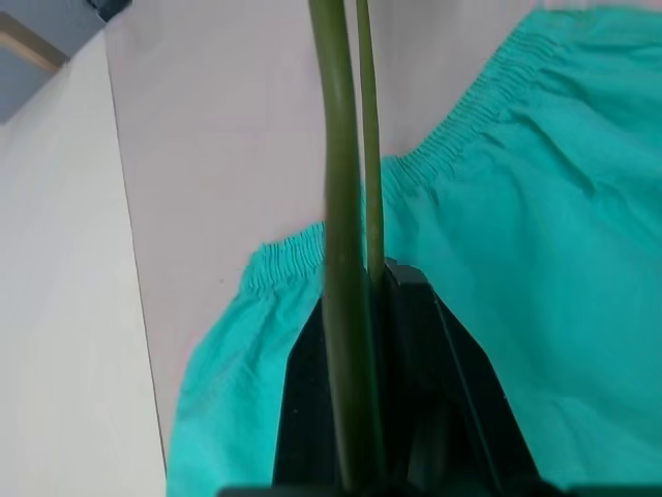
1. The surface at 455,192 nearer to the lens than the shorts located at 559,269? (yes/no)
No
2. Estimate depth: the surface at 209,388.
Roughly 20.9 cm.
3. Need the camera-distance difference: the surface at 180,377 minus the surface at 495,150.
7.5 cm, approximately.
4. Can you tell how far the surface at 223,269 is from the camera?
Around 26.9 cm.
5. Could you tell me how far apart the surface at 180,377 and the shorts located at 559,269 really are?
Roughly 22.3 cm.
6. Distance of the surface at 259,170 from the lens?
28.3 cm from the camera.
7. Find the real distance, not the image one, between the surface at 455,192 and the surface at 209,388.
About 15.6 cm.
